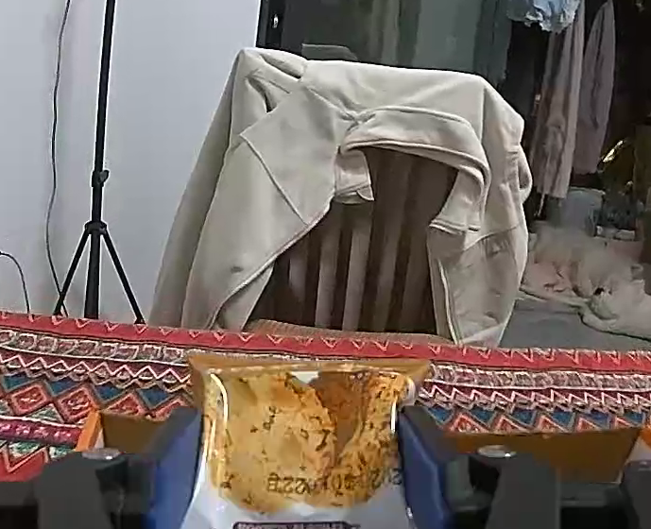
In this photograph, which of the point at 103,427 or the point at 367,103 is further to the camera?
the point at 367,103

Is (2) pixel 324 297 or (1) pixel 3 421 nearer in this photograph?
(1) pixel 3 421

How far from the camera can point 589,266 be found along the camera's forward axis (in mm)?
3298

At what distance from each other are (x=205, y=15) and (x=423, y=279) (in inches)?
37.05

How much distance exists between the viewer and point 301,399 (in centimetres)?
14.6

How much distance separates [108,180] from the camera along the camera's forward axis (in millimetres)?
1715

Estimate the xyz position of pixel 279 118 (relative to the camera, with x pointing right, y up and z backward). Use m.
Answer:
(-0.072, 0.228, -1.091)

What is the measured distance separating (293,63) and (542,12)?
5.408ft

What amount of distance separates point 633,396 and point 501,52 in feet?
4.929

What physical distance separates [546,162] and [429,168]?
2.186 m

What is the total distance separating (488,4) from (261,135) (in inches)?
43.62

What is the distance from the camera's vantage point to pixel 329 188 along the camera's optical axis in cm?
111.8

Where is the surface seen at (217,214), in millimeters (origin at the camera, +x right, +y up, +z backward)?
(-168, 77, -1096)

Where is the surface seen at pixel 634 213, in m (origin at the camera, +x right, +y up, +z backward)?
(1.751, 0.279, -3.730)

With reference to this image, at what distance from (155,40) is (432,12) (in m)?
0.798

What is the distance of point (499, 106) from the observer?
1124 mm

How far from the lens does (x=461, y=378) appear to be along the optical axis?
0.590m

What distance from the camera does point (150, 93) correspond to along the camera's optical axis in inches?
66.50

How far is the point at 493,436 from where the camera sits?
14.88 inches

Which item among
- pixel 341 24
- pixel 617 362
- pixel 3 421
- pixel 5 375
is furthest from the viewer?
pixel 341 24

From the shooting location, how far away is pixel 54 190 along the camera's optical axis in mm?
1675

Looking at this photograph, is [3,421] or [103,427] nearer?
[103,427]

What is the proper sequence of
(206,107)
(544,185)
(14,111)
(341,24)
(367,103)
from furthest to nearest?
(544,185) → (341,24) → (206,107) → (14,111) → (367,103)
